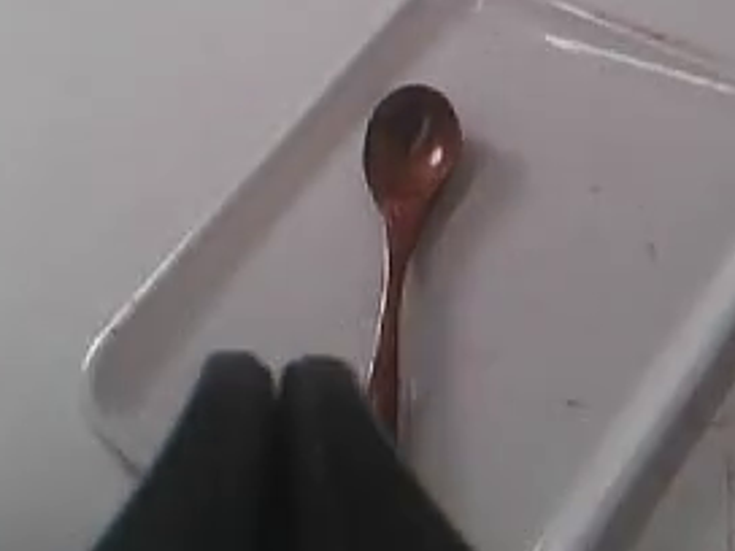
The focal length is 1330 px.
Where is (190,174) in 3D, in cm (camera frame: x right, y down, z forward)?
(-8.0, -4.5, 59.5)

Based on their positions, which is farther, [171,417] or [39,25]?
[39,25]

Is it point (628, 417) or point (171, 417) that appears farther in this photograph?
point (628, 417)

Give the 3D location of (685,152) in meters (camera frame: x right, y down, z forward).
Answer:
(0.127, -0.050, 0.546)

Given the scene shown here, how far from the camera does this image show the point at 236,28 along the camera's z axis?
0.640 m

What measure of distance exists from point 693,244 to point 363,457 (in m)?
0.442

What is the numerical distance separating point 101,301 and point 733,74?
0.279 m

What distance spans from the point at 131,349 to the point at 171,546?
47.1 centimetres

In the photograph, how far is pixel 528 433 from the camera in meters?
0.492

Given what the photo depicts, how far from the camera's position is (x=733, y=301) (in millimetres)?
503

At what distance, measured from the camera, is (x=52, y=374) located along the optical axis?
55.1 centimetres

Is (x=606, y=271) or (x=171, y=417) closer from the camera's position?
(x=171, y=417)

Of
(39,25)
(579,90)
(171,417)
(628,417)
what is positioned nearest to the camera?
(171,417)

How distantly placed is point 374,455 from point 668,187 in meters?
0.457

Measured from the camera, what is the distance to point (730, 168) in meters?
0.536

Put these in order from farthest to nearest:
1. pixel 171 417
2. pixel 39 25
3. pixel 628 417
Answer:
pixel 39 25 > pixel 628 417 > pixel 171 417

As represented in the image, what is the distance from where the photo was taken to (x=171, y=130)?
61.2cm

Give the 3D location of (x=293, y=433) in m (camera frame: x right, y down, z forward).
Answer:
(-0.006, 0.012, 0.101)

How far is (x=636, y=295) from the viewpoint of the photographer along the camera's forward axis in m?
0.514

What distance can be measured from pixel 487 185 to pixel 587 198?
41 mm

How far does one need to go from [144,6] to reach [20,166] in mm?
109

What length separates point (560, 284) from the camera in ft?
1.713

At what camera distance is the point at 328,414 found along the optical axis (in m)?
0.105
